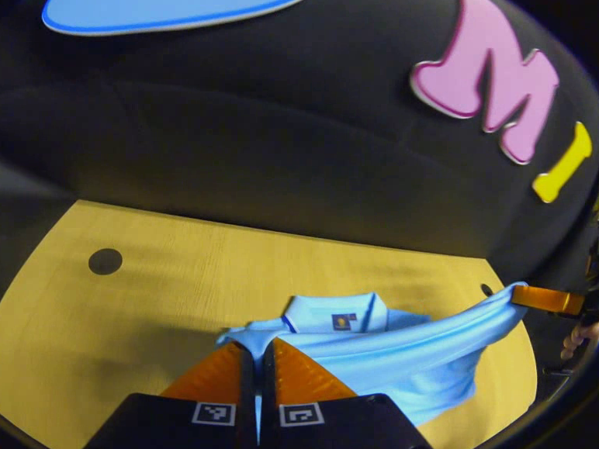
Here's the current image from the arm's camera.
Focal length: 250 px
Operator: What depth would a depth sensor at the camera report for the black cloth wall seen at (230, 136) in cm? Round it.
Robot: 25 cm
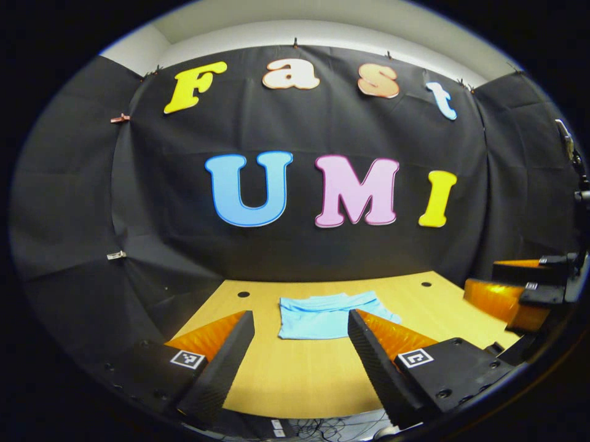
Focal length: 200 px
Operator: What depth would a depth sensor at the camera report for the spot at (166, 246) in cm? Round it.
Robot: 79 cm
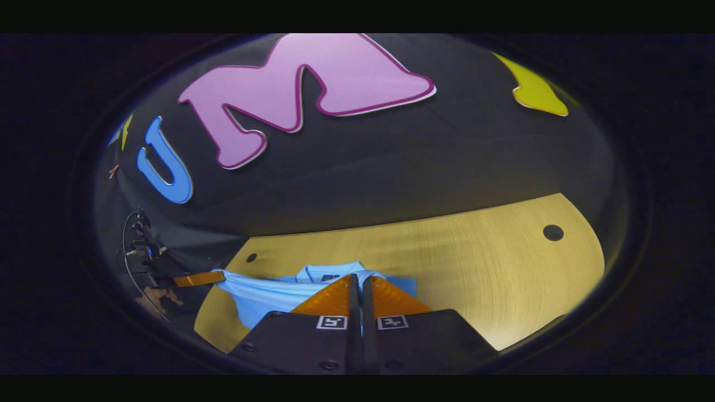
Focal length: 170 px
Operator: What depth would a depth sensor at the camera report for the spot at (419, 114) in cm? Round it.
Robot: 18 cm
